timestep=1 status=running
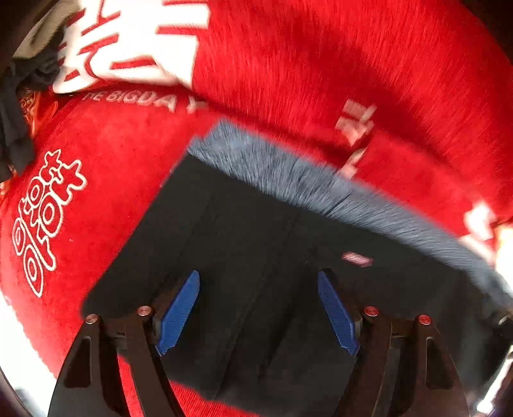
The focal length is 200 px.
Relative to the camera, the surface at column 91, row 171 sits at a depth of 15.7 cm.
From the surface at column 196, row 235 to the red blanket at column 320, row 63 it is 19.7 cm.
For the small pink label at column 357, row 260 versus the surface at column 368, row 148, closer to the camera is the small pink label at column 357, row 260.
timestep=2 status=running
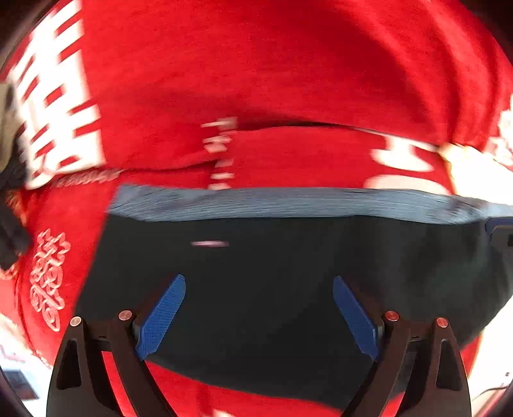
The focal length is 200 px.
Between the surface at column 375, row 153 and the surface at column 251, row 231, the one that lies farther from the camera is the surface at column 375, row 153.
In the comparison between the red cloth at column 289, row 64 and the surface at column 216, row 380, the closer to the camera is the surface at column 216, row 380.
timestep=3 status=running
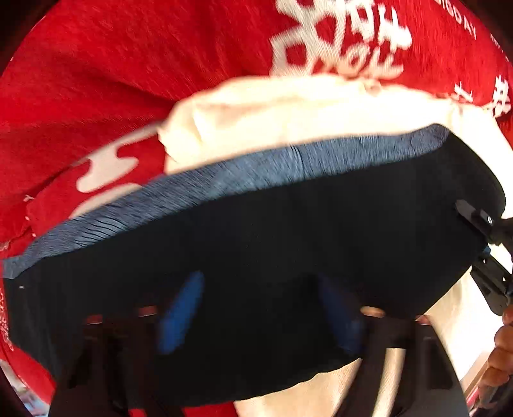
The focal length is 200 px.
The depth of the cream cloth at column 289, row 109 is 18.6 cm.
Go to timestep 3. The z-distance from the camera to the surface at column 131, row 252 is 13.7 cm.
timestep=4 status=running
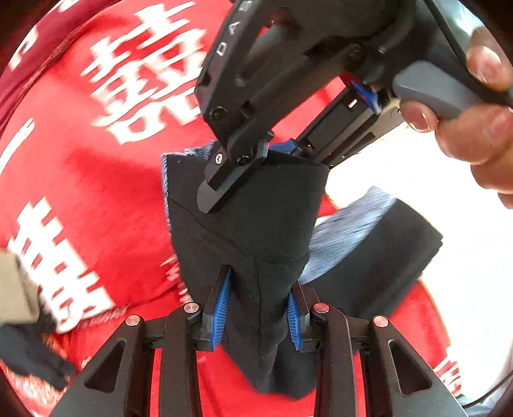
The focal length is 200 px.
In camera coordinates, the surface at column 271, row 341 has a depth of 11.1 cm.
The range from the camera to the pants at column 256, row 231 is 9.5 cm.
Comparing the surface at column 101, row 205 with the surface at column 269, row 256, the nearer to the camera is the surface at column 269, row 256.
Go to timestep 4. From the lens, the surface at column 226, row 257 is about 11.9 cm away.
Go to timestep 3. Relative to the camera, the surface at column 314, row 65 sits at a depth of 15.7 cm.
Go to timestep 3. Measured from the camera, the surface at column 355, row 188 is 15.5 cm away.
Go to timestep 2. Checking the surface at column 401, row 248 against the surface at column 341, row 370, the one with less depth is the surface at column 341, row 370.
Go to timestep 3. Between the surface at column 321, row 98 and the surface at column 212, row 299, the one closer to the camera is the surface at column 212, row 299.
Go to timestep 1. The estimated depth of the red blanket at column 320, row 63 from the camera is 14.7 cm.
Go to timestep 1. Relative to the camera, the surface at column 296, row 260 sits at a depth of 12.9 cm.
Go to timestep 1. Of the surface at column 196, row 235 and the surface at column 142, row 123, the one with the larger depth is the surface at column 142, row 123.
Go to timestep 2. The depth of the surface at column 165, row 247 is 19.2 cm.
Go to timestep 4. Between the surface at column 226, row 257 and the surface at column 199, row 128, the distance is 23.7 cm.
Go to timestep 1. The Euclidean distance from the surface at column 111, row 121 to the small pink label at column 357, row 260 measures 31.2 cm.
